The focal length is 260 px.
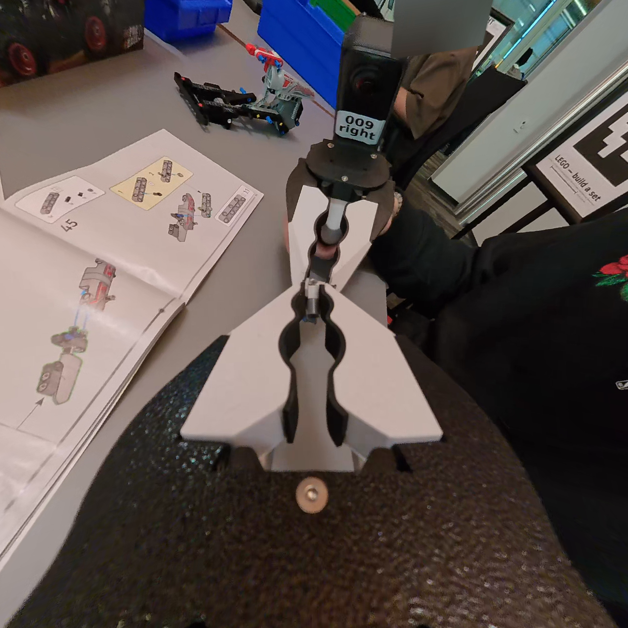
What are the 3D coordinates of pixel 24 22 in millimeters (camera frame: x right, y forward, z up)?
(-232, 211, 233)

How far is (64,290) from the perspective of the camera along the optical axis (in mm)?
151

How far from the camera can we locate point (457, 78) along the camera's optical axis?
900 mm

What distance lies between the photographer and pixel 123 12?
29.6cm

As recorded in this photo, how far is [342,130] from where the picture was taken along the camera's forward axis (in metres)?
0.232

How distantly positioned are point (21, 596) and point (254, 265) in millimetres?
238

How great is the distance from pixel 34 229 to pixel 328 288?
0.619 ft

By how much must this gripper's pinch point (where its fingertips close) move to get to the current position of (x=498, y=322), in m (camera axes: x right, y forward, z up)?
(0.216, 0.156, -0.025)

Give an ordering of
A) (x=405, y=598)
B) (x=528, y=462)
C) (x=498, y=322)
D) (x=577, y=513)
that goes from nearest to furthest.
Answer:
1. (x=405, y=598)
2. (x=577, y=513)
3. (x=528, y=462)
4. (x=498, y=322)

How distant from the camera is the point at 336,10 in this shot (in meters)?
1.178

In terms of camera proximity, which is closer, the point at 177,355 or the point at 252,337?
the point at 252,337

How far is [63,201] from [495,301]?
1.420 ft

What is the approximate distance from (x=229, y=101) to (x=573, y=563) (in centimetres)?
57.5

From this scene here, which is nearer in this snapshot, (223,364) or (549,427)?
(223,364)

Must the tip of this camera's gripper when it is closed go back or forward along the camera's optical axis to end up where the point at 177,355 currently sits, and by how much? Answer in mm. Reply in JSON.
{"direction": "forward", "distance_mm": 35}

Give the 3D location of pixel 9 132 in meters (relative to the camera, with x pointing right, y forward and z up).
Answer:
(-0.234, 0.203, 0.140)

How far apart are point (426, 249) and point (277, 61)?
30.9cm

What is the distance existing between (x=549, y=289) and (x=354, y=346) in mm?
311

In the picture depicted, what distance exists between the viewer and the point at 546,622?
0.037 metres

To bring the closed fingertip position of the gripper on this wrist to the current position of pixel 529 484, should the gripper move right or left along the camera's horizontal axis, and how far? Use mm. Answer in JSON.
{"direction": "right", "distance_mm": 45}

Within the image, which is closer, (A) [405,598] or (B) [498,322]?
(A) [405,598]

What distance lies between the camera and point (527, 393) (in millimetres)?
251

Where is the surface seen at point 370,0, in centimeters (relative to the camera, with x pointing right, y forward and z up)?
(31.6, 147.4, 175.2)

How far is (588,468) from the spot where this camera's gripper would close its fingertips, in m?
0.243

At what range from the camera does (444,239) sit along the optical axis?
0.359 metres

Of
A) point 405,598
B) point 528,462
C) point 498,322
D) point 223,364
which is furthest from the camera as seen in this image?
point 498,322

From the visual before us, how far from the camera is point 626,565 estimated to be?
0.163 meters
